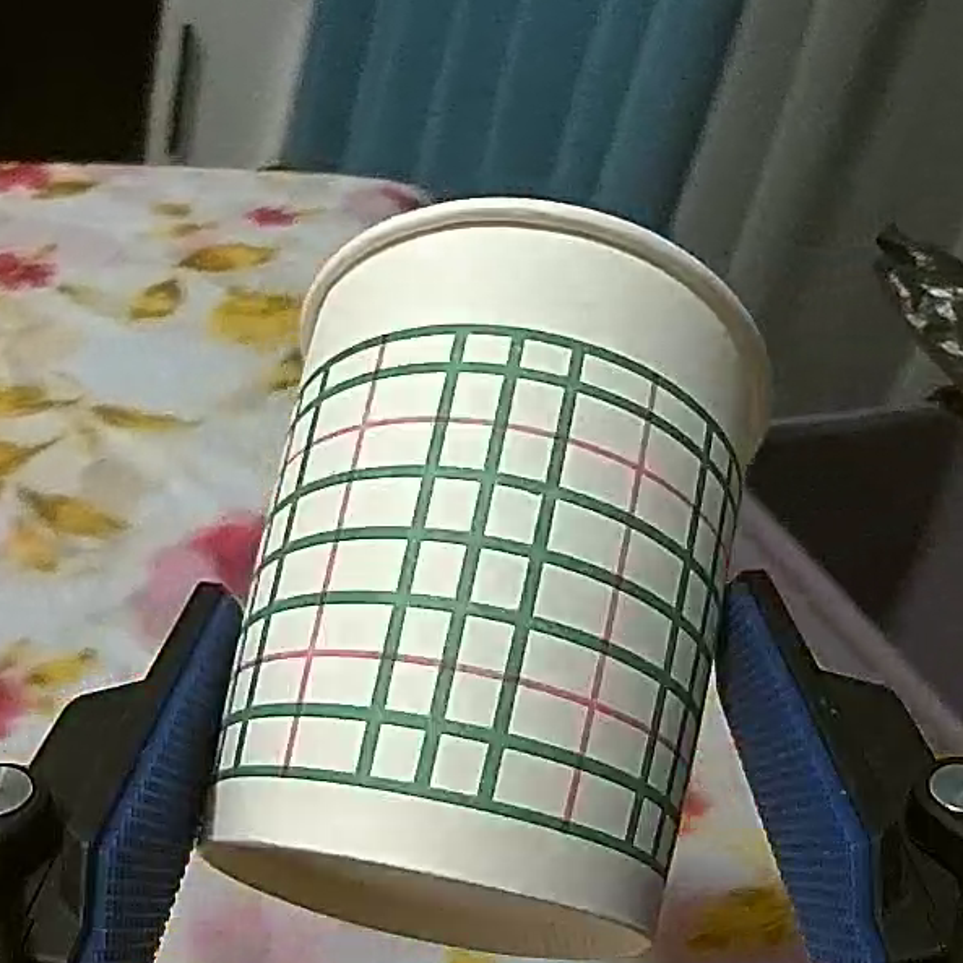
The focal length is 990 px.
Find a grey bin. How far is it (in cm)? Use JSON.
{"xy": [915, 556], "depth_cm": 51.8}
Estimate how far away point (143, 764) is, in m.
0.077
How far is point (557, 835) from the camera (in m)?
0.078
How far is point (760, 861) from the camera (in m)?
0.265
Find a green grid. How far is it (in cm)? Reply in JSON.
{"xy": [392, 358], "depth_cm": 10.5}
